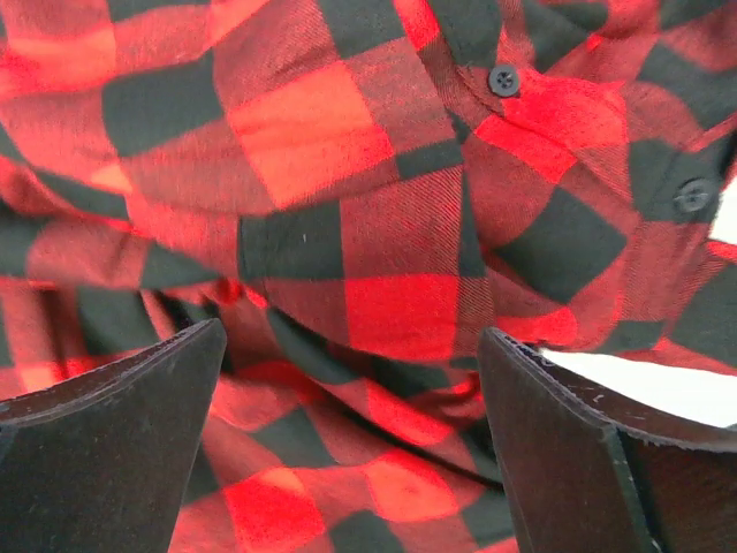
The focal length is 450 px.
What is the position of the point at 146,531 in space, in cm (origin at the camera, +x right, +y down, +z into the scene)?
(-4.9, 5.7, 10.0)

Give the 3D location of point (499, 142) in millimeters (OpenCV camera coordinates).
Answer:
(47, -48, 158)

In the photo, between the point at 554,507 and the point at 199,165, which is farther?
the point at 199,165

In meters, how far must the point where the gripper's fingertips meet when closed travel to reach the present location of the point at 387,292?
0.019

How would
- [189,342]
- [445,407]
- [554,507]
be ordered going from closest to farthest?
[554,507] < [189,342] < [445,407]

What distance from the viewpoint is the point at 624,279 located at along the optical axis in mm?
167

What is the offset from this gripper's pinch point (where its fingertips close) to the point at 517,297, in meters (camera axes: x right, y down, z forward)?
(0.060, -0.011, 0.012)

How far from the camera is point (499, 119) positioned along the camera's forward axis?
162mm

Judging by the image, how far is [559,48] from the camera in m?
0.177

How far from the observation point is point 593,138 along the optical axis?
15.4 centimetres

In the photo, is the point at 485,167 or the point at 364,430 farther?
the point at 364,430

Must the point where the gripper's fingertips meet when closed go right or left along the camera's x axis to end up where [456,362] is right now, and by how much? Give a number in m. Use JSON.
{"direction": "right", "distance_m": 0.041}

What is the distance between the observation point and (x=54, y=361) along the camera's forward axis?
20.1 cm

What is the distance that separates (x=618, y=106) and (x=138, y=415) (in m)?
0.172

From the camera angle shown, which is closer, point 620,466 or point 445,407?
point 620,466

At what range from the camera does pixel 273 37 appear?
13.2 centimetres

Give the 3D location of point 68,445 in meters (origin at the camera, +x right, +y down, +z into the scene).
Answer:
(-0.049, 0.027, 0.074)

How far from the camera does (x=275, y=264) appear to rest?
0.467ft

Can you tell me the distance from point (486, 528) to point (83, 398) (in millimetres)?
200

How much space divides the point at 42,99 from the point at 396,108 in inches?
4.55

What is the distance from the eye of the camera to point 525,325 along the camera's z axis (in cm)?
16.6

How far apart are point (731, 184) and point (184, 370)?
19.8cm

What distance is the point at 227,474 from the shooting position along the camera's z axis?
0.228 metres

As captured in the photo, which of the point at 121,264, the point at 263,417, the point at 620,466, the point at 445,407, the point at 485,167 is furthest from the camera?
the point at 445,407

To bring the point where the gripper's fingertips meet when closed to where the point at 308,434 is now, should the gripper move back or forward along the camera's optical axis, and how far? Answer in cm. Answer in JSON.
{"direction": "forward", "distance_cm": 5.6}

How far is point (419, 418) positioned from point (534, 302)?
8.6 centimetres

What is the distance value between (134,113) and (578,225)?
0.502ft
